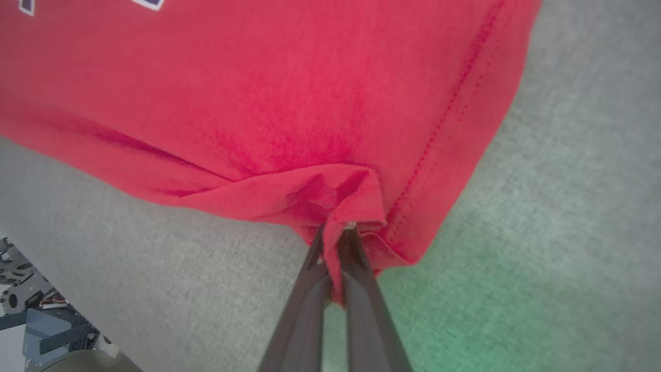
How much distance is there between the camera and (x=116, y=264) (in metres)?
0.124

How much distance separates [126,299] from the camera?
0.125 m

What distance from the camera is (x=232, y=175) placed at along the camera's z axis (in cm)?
10.3

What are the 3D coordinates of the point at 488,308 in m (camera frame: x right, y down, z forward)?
(0.054, 0.042, 0.085)

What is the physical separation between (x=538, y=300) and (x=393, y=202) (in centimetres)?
5.7

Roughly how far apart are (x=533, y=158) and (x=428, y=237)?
0.042 meters

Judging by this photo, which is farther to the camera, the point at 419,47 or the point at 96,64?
the point at 96,64

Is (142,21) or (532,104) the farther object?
(142,21)

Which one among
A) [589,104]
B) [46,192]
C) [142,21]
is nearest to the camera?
[589,104]

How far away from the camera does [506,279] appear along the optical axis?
0.275ft

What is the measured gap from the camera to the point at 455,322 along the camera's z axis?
0.289 feet

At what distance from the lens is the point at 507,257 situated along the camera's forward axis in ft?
0.274

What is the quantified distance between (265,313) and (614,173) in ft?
0.439

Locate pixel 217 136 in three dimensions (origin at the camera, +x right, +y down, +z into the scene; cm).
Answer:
(-4.6, -2.0, 10.2)

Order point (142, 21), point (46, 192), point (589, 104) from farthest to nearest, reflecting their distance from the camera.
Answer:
point (46, 192) > point (142, 21) > point (589, 104)

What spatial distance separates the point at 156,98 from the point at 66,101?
5.3cm

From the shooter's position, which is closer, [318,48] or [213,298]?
[318,48]

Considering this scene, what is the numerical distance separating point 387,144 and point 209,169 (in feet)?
0.235

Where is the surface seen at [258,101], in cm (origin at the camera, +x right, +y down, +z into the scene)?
(-2.8, -3.3, 9.7)

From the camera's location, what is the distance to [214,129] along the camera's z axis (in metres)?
0.102

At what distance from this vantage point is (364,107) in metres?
0.089

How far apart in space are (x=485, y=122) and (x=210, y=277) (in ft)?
0.405

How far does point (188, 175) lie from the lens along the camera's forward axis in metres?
0.105
